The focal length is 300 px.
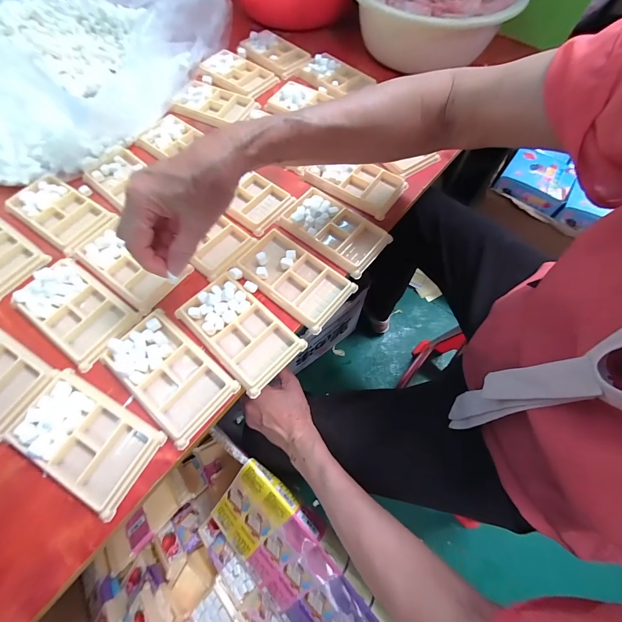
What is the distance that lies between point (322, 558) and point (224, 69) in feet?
2.506

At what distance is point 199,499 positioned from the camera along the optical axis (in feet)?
1.804

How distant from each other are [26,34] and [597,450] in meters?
0.887

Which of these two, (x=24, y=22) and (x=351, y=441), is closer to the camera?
(x=351, y=441)

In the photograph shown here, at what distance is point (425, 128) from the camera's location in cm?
30.7

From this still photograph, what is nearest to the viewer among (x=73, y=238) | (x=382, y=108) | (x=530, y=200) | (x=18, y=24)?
(x=382, y=108)

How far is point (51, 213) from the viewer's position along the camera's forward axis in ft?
1.335

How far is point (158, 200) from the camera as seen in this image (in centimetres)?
24.0

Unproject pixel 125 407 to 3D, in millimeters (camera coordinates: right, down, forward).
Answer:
(-189, 98, 307)

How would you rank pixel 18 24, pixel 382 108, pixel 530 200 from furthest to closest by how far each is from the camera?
1. pixel 530 200
2. pixel 18 24
3. pixel 382 108

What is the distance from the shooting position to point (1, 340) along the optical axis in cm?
32.7

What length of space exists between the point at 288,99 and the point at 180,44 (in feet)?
0.723

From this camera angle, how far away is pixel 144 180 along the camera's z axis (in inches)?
9.25

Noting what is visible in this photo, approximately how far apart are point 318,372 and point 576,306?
810 mm

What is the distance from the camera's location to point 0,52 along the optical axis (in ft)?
1.516

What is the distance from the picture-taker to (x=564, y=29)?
65.9 cm

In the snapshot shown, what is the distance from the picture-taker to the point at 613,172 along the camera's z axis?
0.217 metres

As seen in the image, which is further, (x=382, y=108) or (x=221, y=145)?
(x=382, y=108)

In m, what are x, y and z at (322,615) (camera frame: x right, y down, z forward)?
(0.015, 0.388, 0.384)

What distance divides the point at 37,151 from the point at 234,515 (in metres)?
0.588

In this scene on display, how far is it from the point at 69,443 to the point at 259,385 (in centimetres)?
18.8

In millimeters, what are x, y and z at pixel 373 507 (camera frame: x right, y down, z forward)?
(65, 202, 309)
